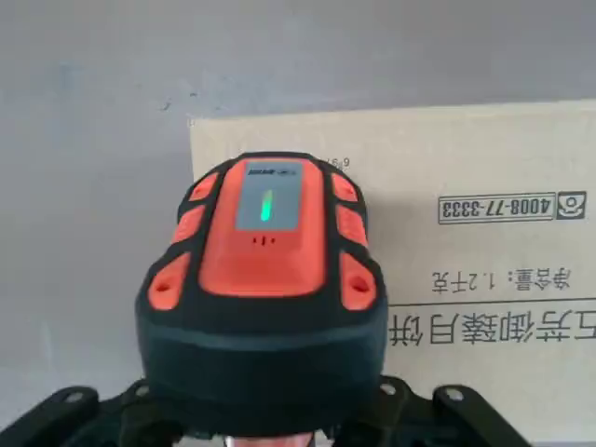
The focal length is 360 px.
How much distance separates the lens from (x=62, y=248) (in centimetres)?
44.7

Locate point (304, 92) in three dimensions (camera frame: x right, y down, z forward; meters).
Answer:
(0.004, -0.151, 0.403)

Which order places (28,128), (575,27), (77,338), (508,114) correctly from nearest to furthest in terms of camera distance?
(508,114) → (575,27) → (28,128) → (77,338)

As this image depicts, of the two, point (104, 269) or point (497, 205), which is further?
point (104, 269)

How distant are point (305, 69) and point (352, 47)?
55 mm

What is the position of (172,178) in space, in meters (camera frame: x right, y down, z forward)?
(-0.152, -0.058, 0.426)

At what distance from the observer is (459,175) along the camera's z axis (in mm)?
186

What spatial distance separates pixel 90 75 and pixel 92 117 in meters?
0.046

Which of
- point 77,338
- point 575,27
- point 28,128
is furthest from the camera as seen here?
point 77,338

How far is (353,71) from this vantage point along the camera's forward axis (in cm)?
39.7

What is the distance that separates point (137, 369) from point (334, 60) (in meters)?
0.459

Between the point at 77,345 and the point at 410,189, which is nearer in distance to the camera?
the point at 410,189

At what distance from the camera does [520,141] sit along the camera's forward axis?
18.4 centimetres

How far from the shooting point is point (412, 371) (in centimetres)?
20.6

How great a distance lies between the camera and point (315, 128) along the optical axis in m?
0.183

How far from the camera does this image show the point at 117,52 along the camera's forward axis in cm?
40.1

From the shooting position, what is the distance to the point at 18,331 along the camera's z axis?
47.1cm

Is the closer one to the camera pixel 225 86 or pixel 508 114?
pixel 508 114

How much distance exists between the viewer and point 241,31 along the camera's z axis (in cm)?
39.2

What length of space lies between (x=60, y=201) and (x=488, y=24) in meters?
0.530

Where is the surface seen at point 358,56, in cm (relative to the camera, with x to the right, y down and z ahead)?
(6.3, -18.8, 39.4)

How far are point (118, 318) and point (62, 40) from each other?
33.4 cm

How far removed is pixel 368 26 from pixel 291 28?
8.3cm
